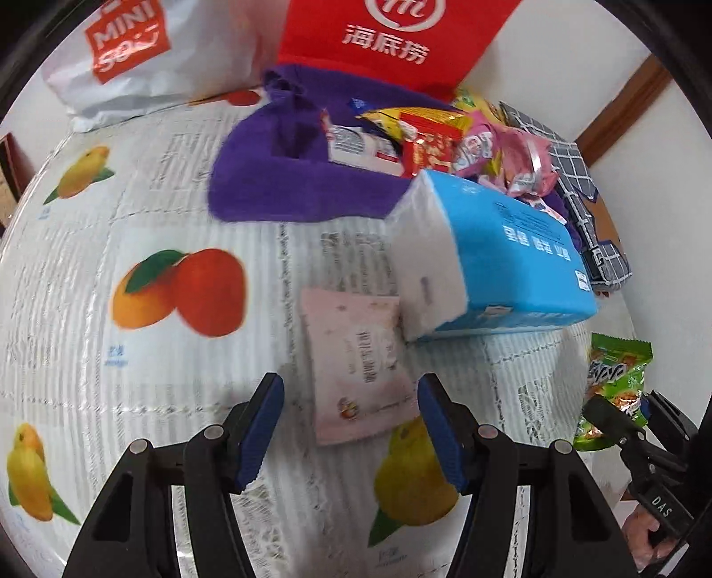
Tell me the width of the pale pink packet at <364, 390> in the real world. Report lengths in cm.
That'd be about 4.0 centimetres.

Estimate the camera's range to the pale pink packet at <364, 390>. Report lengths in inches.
About 4.6 inches.

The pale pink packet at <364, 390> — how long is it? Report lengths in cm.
7.2 centimetres end to end.

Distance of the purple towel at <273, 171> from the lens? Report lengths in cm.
It's 13.2 centimetres away.

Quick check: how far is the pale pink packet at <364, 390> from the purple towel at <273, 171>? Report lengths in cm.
That's roughly 12.3 centimetres.

